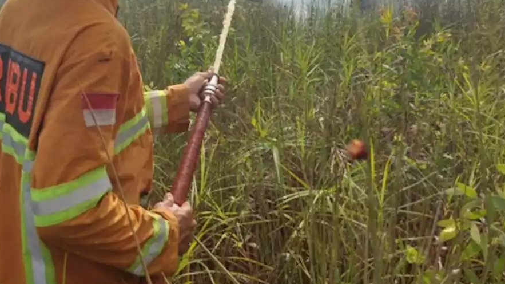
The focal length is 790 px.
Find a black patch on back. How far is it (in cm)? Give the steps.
Location: (12, 85)
Endpoints: (2, 44), (24, 137)
Size in the image = √((24 − 2)² + (137 − 44)²) = 96 px
Physical size ≈ 16.4 cm
Distance from the camera = focal length × physical size ÷ size in the image = 790 × 16.4 ÷ 96 = 135.0 cm
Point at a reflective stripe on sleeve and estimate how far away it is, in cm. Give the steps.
Location: (69, 197)
Endpoints: (34, 214), (109, 179)
Size in the image = √((109 − 34)² + (214 − 179)²) = 83 px
Physical size ≈ 12.7 cm
Distance from the camera = focal length × physical size ÷ size in the image = 790 × 12.7 ÷ 83 = 120.9 cm
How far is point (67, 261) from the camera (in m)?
1.321
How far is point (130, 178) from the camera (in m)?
1.362
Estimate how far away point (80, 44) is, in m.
1.247
